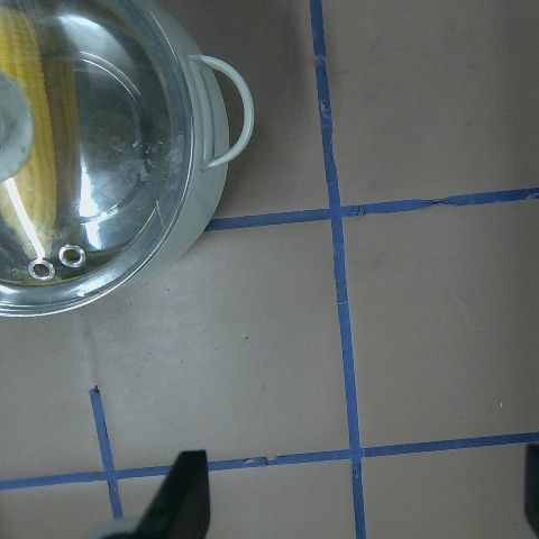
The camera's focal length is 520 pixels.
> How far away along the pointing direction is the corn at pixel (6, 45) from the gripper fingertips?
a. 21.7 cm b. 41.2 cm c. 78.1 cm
a
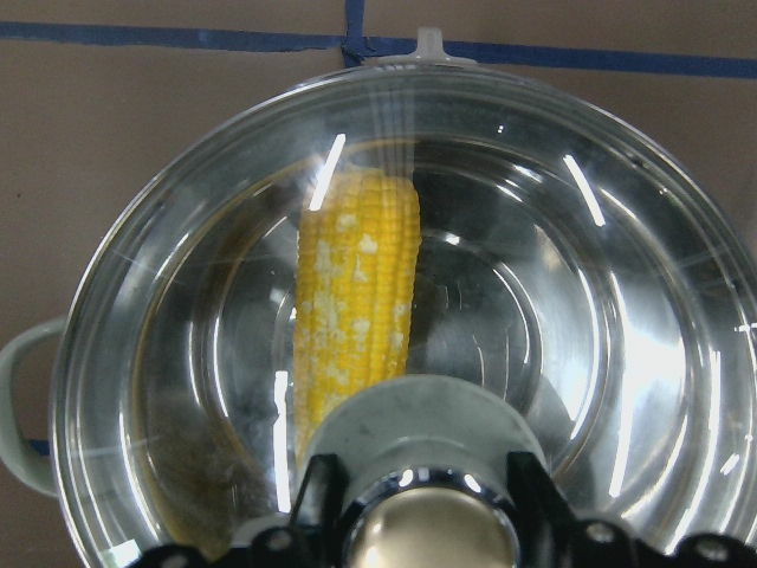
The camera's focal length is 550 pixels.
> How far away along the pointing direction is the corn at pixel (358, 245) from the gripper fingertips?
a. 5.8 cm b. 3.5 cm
a
